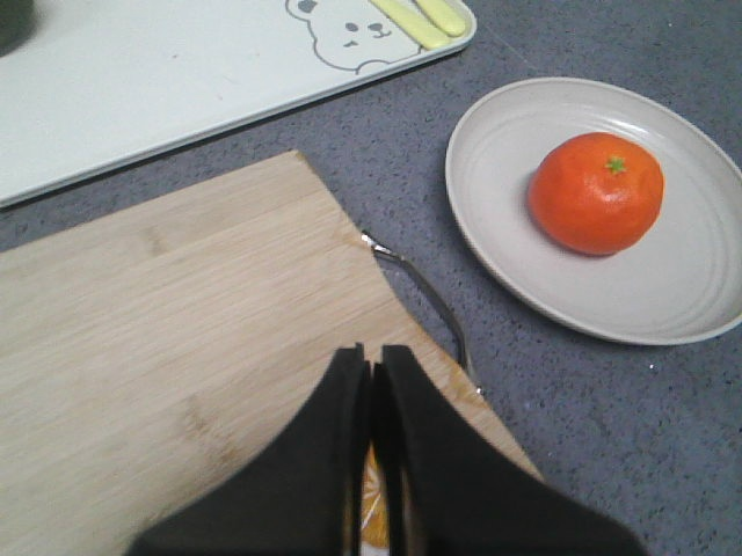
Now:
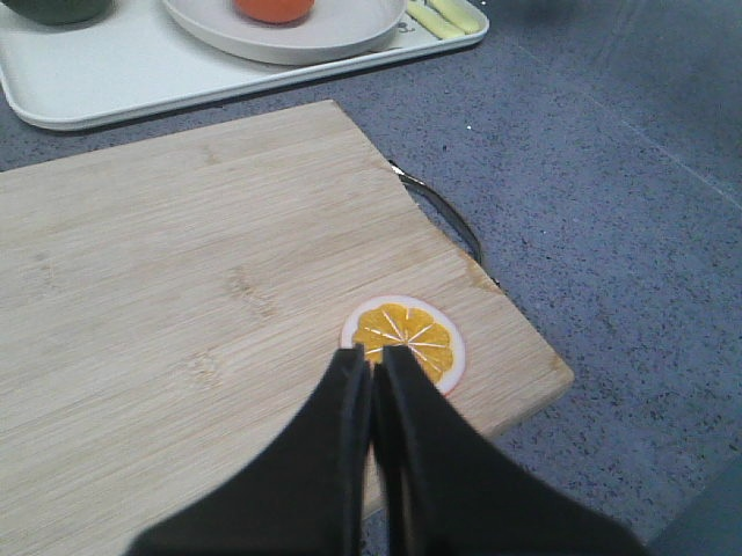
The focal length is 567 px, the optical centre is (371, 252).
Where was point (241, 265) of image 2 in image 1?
[195, 394]
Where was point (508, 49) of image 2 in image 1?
[497, 52]
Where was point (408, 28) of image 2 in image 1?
[384, 31]
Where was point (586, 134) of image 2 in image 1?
hidden
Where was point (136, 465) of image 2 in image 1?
out of view
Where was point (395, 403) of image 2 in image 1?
on the gripper
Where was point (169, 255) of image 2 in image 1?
[113, 387]
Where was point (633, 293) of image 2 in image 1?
[629, 381]
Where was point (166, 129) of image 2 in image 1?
[107, 196]
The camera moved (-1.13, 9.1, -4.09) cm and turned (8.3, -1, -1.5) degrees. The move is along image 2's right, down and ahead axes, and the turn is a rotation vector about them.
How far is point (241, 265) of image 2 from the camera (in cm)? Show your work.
In image 1: (195, 394)
Lens distortion: small
Corrected for the turn = (195, 394) rotated by (-8.3, 1, 1.5) degrees = (193, 479)
Disparity in y = 479 - 265 = 214 px
Pixels from centre = 479 - 252 = 227 px
Depth = (focal length * move down - pixels from centre * move ahead) / disparity = (567 * 9.1 - 227 * (-4.09)) / 214 = (5159.7 - (-928.43)) / 214 = 6088.13 / 214 = 28.4 cm
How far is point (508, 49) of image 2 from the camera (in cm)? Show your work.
In image 1: (497, 52)
Lens distortion: small
Corrected for the turn = (497, 52) rotated by (-8.3, 1, 1.5) degrees = (506, 143)
Disparity in y = 143 - 49 = 94 px
Pixels from centre = 143 - 252 = -109 px
Depth = (focal length * move down - pixels from centre * move ahead) / disparity = (567 * 9.1 - (-109) * (-4.09)) / 94 = (5159.7 - 445.81) / 94 = 4713.89 / 94 = 50.1 cm
